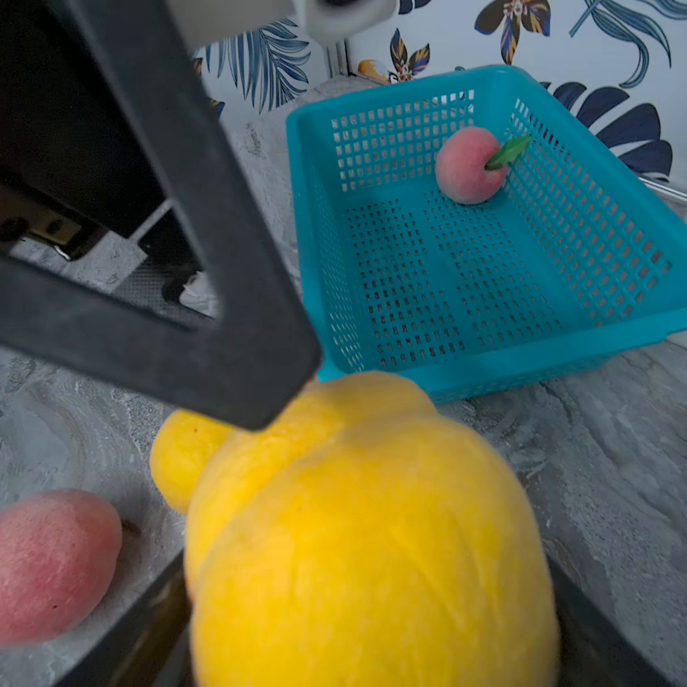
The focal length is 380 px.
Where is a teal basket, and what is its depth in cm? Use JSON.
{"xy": [497, 294], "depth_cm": 37.3}
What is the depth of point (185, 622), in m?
0.074
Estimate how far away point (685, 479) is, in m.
0.268
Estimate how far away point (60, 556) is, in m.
0.225
